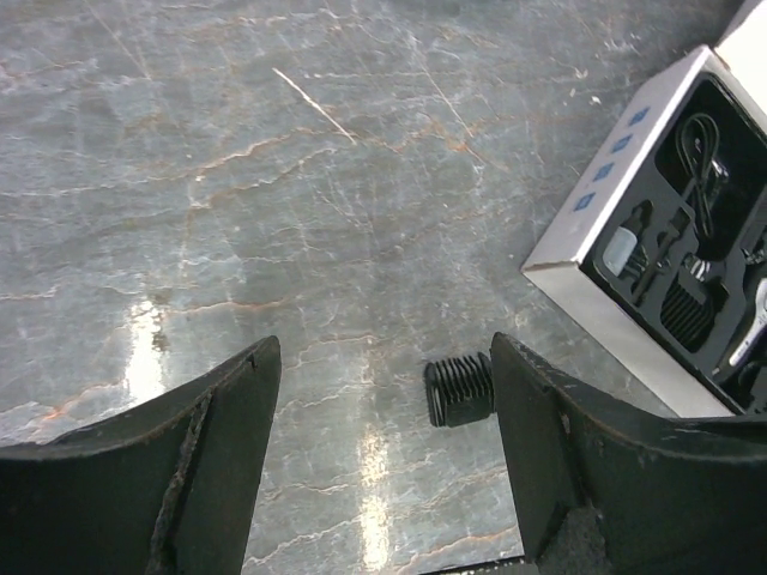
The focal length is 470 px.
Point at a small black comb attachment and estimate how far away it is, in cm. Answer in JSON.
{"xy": [459, 382], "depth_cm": 31.8}
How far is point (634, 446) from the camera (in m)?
0.065
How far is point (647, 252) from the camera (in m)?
0.322
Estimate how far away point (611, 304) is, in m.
0.307
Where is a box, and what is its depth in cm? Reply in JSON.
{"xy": [557, 266], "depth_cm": 30.7}
